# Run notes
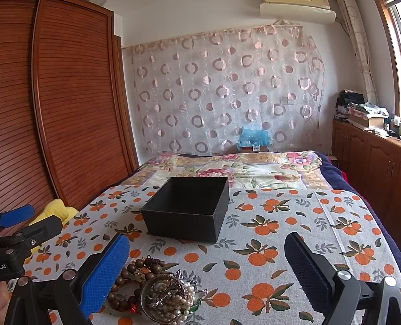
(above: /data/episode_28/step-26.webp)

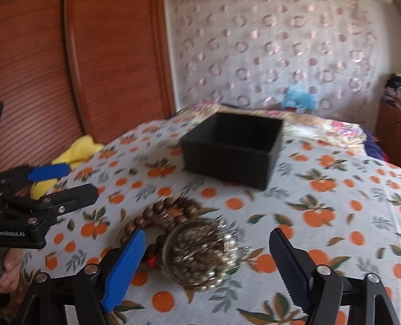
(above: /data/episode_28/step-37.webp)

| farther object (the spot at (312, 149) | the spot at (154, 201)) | The spot at (312, 149) |
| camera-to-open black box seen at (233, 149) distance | 0.2 m |
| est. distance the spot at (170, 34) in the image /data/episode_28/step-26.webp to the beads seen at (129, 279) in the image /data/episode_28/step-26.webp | 2.5 m |
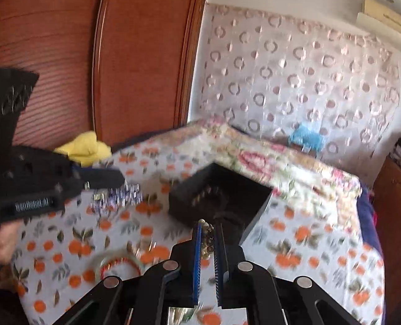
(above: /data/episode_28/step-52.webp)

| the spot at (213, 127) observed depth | 1.5 m |
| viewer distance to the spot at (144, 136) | 1.2 m |
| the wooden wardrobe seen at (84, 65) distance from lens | 0.7 m |
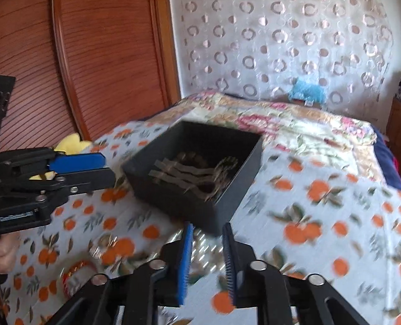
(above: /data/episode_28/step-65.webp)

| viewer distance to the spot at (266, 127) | 1.0 m |
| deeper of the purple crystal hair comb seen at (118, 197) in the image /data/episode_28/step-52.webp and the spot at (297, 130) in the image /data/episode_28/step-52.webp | The spot at (297, 130) in the image /data/episode_28/step-52.webp |
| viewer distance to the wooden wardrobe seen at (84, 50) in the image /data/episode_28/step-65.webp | 0.7 m |
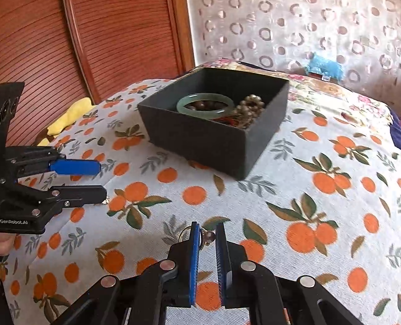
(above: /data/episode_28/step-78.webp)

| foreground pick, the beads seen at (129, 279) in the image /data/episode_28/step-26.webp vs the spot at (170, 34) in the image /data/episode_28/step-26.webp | The beads seen at (129, 279) in the image /data/episode_28/step-26.webp |
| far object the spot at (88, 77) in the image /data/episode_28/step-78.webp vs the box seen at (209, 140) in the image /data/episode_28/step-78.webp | The spot at (88, 77) in the image /data/episode_28/step-78.webp |
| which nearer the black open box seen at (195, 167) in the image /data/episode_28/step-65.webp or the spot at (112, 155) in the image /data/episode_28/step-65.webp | The black open box seen at (195, 167) in the image /data/episode_28/step-65.webp |
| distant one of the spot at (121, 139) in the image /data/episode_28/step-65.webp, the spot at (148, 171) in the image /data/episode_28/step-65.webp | The spot at (121, 139) in the image /data/episode_28/step-65.webp |
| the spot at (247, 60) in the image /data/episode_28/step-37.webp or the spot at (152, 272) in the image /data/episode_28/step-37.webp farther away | The spot at (247, 60) in the image /data/episode_28/step-37.webp |
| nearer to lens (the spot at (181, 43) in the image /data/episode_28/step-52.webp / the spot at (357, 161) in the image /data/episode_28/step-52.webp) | The spot at (181, 43) in the image /data/episode_28/step-52.webp |
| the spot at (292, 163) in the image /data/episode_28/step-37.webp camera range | 0.3 m |
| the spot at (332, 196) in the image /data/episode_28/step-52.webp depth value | 0.9 m |
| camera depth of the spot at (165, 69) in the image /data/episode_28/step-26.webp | 2.1 m |
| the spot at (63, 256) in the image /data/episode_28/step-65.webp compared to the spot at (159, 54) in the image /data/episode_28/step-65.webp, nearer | The spot at (63, 256) in the image /data/episode_28/step-65.webp |
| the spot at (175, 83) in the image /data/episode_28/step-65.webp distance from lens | 2.2 m |
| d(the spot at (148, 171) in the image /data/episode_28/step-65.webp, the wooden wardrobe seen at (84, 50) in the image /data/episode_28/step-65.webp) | 0.9 m |
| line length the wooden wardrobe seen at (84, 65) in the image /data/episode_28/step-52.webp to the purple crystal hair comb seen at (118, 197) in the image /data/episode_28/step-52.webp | 0.9 m |
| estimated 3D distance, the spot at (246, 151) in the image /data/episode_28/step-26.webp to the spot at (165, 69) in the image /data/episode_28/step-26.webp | 1.4 m |
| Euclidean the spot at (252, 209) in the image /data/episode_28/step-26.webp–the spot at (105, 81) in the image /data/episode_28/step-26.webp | 1.3 m |
